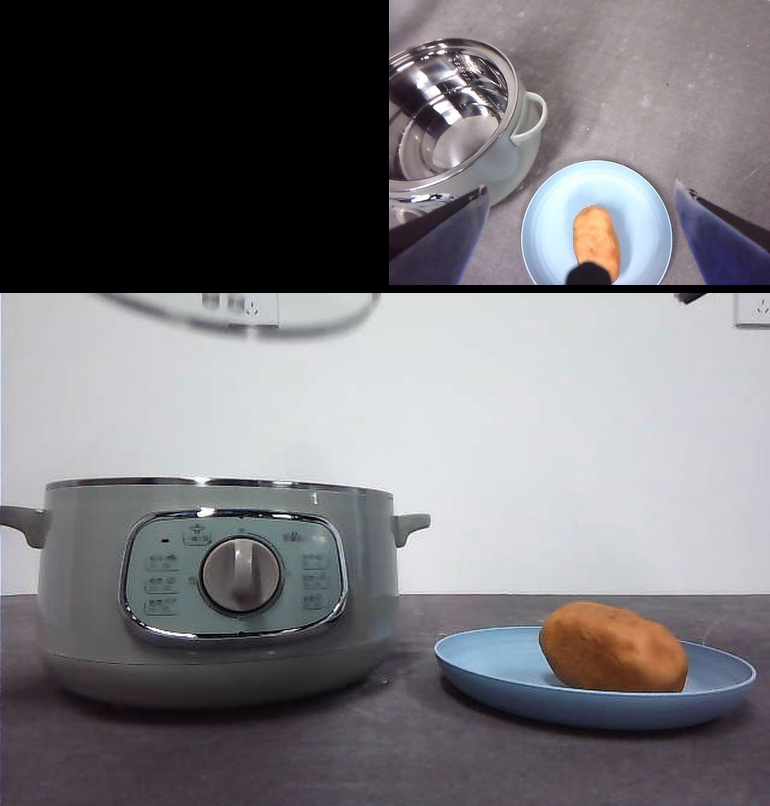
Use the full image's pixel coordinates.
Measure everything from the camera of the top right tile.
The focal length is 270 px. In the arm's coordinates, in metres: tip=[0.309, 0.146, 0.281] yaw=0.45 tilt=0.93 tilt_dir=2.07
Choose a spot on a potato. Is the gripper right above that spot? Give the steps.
Potato: at (595, 240)
Spot straight below the gripper: (595, 260)
Gap right in the image ≈ 0.001 m
Gap up in the image ≈ 0.021 m
Image right, in the arm's axes = (cos(yaw), sin(yaw)) = (cos(0.45), sin(0.45)) = (0.900, 0.435)
Image up, in the arm's axes = (-sin(yaw), cos(yaw)) = (-0.435, 0.900)
Move = gap right × image right + gap up × image up = 0.001 × (0.900, 0.435) + 0.021 × (-0.435, 0.900) = (-0.008, 0.019) m
Goal = tip + move = (0.309, 0.146) + (-0.008, 0.019) = (0.301, 0.165) m
Length of the move = √((-0.008)² + 0.019²) = 0.021 m
Lined up (within 0.02 m)? 0.021 ≥ 0.02, so no
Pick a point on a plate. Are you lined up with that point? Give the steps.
Plate: at (639, 202)
Spot straight below the gripper: (595, 260)
Gap right in the image ≈ 0.064 m
Gap up in the image ≈ 0.082 m
Image right, in the arm's axes = (cos(yaw), sin(yaw)) = (cos(0.45), sin(0.45)) = (0.900, 0.435)
Image up, in the arm's axes = (-sin(yaw), cos(yaw)) = (-0.435, 0.900)
Move = gap right × image right + gap up × image up = 0.064 × (0.900, 0.435) + 0.082 × (-0.435, 0.900) = (0.022, 0.102) m
Goal = tip + move = (0.309, 0.146) + (0.022, 0.102) = (0.331, 0.248) m
Length of the move = √(0.022² + 0.102²) = 0.104 m
Lined up (within 0.02 m)? 0.104 ≥ 0.02, so no
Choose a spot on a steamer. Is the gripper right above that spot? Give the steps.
Steamer: at (449, 113)
Spot straight below the gripper: (595, 260)
Gap right in the image ≈ -0.244 m
Gap up in the image ≈ 0.235 m
Image right, in the arm's axes = (cos(yaw), sin(yaw)) = (cos(0.45), sin(0.45)) = (0.900, 0.435)
Image up, in the arm's axes = (-sin(yaw), cos(yaw)) = (-0.435, 0.900)
Move = gap right × image right + gap up × image up = -0.244 × (0.900, 0.435) + 0.235 × (-0.435, 0.900) = (-0.322, 0.105) m
Goal = tip + move = (0.309, 0.146) + (-0.322, 0.105) = (-0.013, 0.251) m
Length of the move = √((-0.322)² + 0.105²) = 0.339 m
Lined up (within 0.02 m)? 0.339 ≥ 0.02, so no
